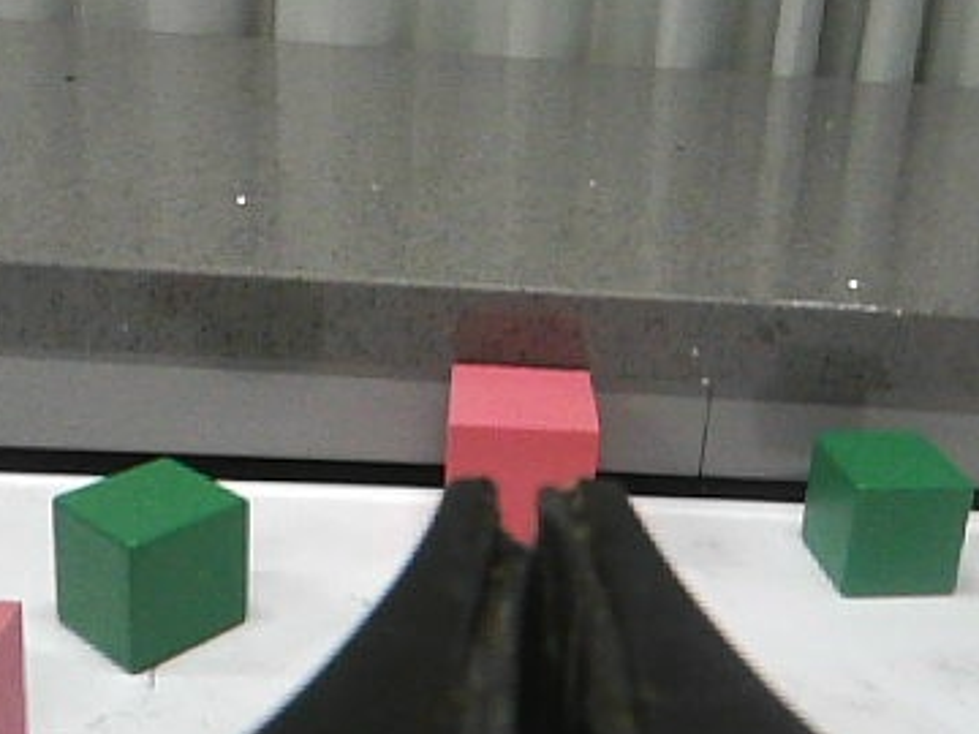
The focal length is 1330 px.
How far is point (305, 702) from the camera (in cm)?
8.0
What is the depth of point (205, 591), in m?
0.467
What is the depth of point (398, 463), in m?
0.606
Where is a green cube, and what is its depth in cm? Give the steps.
Pixel: (150, 536)
Edges: (147, 463), (155, 664)
Span in pixels = sqrt((155 - 147)**2 + (664 - 463)**2) = 201 px
True span ~ 7.1 cm
Distance = focal length * true span / span in pixels = 1330 * 7.1 / 201 = 47.0 cm
